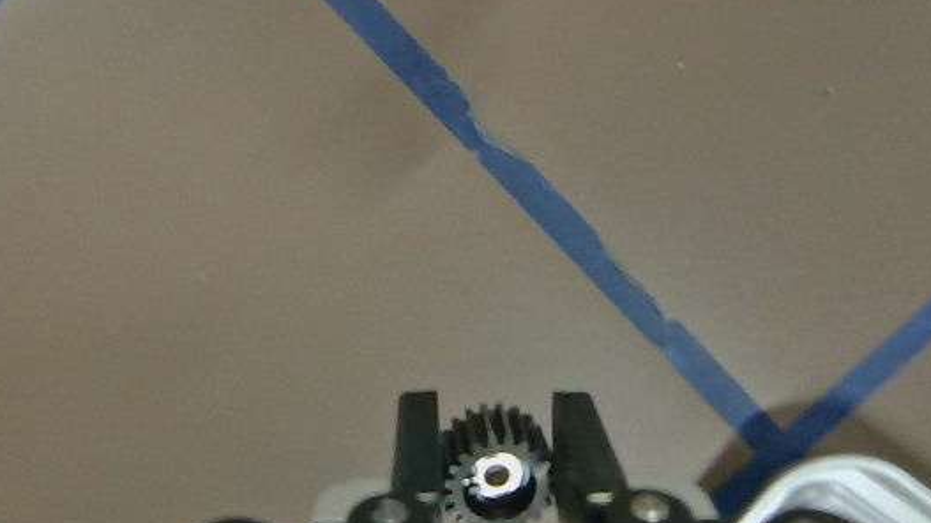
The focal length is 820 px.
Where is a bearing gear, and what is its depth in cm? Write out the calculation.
Pixel: (495, 451)
Edge pixels: (446, 469), (548, 469)
Span in pixels = 548 − 446 = 102 px
Physical span ≈ 1.7 cm
Distance from the camera = focal length × physical span / span in pixels = 820 × 1.7 / 102 = 13.7 cm
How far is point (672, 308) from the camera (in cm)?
23.0
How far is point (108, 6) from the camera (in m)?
0.21
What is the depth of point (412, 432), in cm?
13.9
